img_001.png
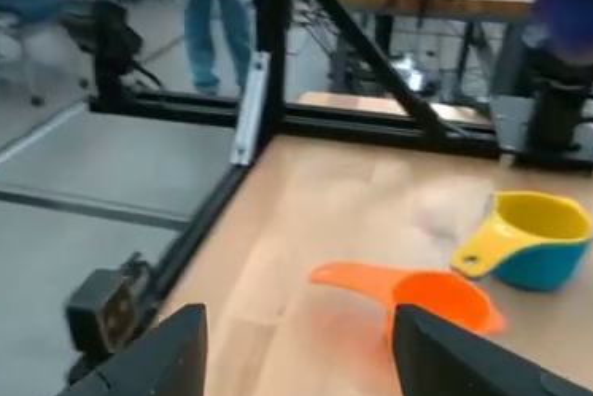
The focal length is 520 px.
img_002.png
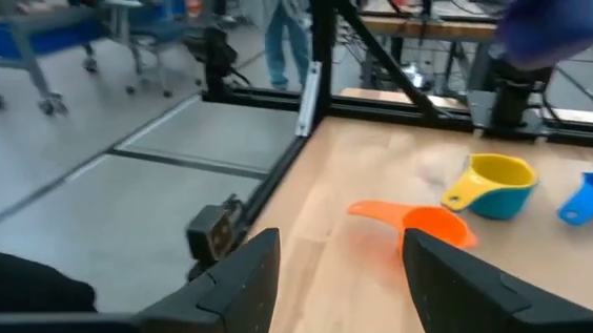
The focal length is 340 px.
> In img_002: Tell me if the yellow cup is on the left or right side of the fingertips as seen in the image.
right
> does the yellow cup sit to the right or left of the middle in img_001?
right
